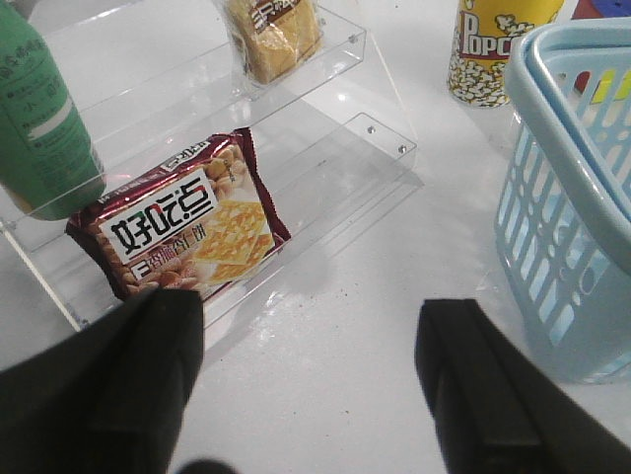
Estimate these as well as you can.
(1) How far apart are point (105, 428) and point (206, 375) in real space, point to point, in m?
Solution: Roughly 0.328 m.
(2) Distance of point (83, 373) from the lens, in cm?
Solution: Depth: 7.7 cm.
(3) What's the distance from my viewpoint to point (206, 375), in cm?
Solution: The depth is 38.2 cm.
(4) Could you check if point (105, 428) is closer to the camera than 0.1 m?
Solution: yep
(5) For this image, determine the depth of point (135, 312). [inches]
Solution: The depth is 3.9 in.
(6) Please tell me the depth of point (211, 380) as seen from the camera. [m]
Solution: Looks like 0.379 m.
